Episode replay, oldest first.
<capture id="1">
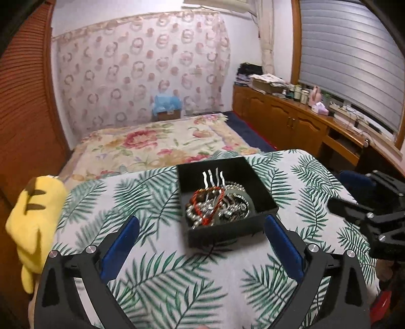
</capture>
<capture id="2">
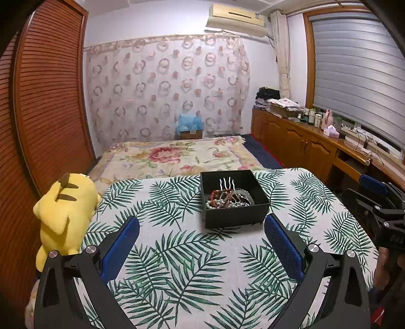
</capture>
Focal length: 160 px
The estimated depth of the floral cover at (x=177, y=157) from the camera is 121.0 centimeters.
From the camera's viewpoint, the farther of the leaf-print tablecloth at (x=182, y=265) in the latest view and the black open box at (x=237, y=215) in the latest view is the black open box.
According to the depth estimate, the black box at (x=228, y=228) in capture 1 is 18.5 centimeters from the camera.
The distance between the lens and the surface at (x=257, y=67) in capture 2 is 186.2 centimeters.
